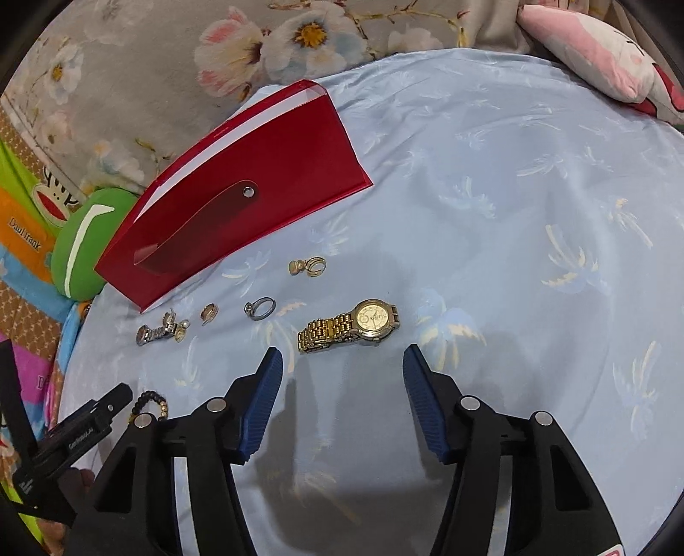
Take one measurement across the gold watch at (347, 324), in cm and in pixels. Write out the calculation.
True size ≈ 5.4 cm
Edge pixels: (301, 331), (398, 317)
Apparent size = √((398 - 301)² + (331 - 317)²) = 98 px
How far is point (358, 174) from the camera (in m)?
0.219
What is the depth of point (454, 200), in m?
0.170
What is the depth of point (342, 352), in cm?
13.8
